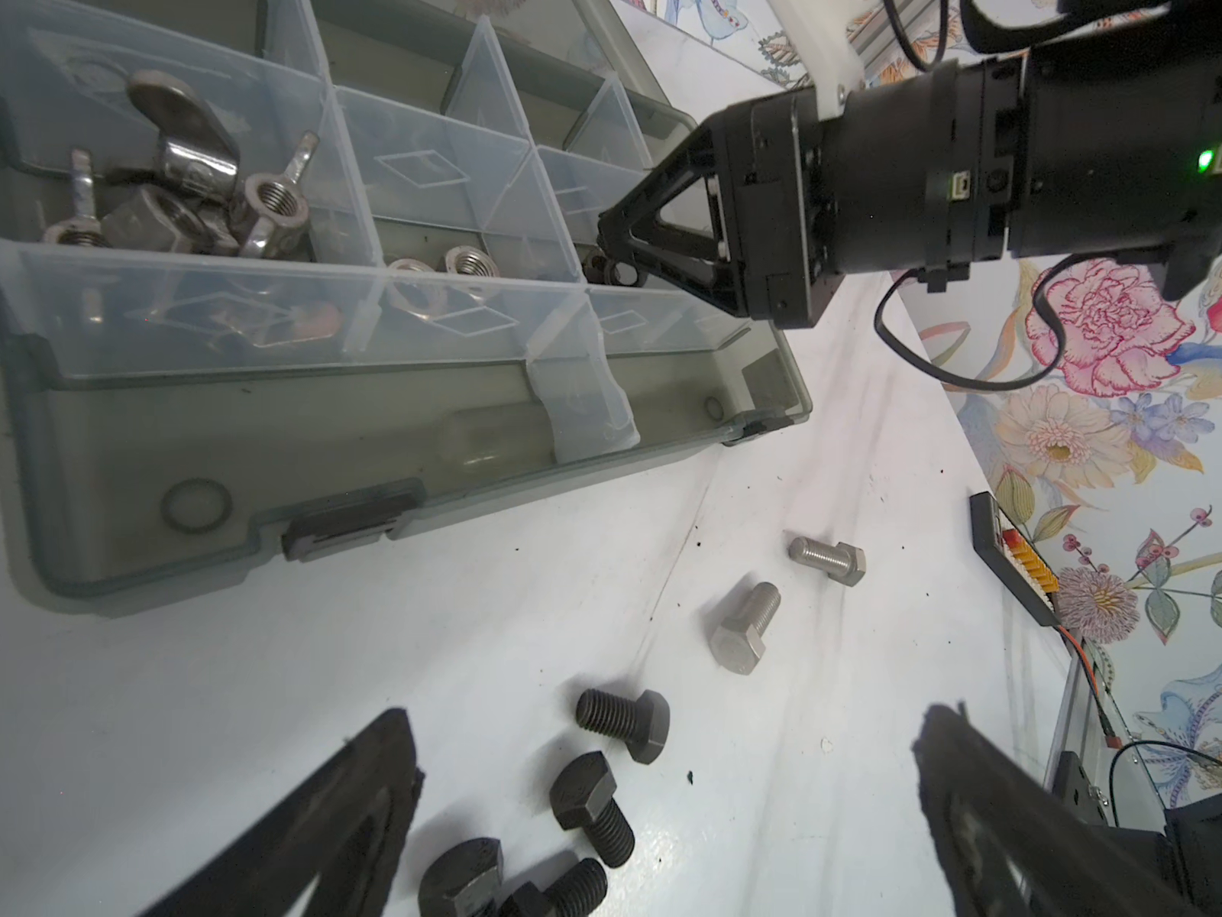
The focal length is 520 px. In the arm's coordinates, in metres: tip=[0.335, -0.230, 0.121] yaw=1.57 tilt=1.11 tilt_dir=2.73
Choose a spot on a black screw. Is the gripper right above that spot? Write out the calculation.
Black screw: pixel (633, 720)
Going straight down, the gripper lands at: (452, 747)
Offset right in the picture ≈ 0.063 m
Offset up in the picture ≈ 0.007 m
Picture right, in the arm's axes = (cos(yaw), sin(yaw)) = (cos(1.57), sin(1.57)) = (0.001, 1.000)
Picture up, in the arm's axes = (-sin(yaw), cos(yaw)) = (-1.000, 0.001)
Move = offset right × picture right + offset up × picture up = 0.063 × (0.001, 1.000) + 0.007 × (-1.000, 0.001) = (-0.007, 0.063) m
Goal = tip + move = (0.335, -0.230) + (-0.007, 0.063) = (0.328, -0.167) m
Distance to move = √((-0.007)² + 0.063²) = 0.063 m
Lined up (within 0.02 m)? 0.063 ≥ 0.02, so no
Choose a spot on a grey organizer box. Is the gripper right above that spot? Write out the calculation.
Grey organizer box: pixel (241, 412)
Going straight down, the gripper lands at: (452, 747)
Offset right in the picture ≈ -0.084 m
Offset up in the picture ≈ 0.088 m
Picture right, in the arm's axes = (cos(yaw), sin(yaw)) = (cos(1.57), sin(1.57)) = (0.001, 1.000)
Picture up, in the arm's axes = (-sin(yaw), cos(yaw)) = (-1.000, 0.001)
Move = offset right × picture right + offset up × picture up = -0.084 × (0.001, 1.000) + 0.088 × (-1.000, 0.001) = (-0.088, -0.084) m
Goal = tip + move = (0.335, -0.230) + (-0.088, -0.084) = (0.247, -0.314) m
Distance to move = √((-0.088)² + (-0.084)²) = 0.122 m
Lined up (within 0.02 m)? 0.122 ≥ 0.02, so no
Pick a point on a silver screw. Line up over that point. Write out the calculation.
Silver screw: pixel (837, 558)
Going straight down, the gripper lands at: (452, 747)
Offset right in the picture ≈ 0.215 m
Offset up in the picture ≈ 0.094 m
Picture right, in the arm's axes = (cos(yaw), sin(yaw)) = (cos(1.57), sin(1.57)) = (0.001, 1.000)
Picture up, in the arm's axes = (-sin(yaw), cos(yaw)) = (-1.000, 0.001)
Move = offset right × picture right + offset up × picture up = 0.215 × (0.001, 1.000) + 0.094 × (-1.000, 0.001) = (-0.094, 0.215) m
Goal = tip + move = (0.335, -0.230) + (-0.094, 0.215) = (0.241, -0.015) m
Distance to move = √((-0.094)² + 0.215²) = 0.235 m
Lined up already (within 0.02 m)? 0.235 ≥ 0.02, so no
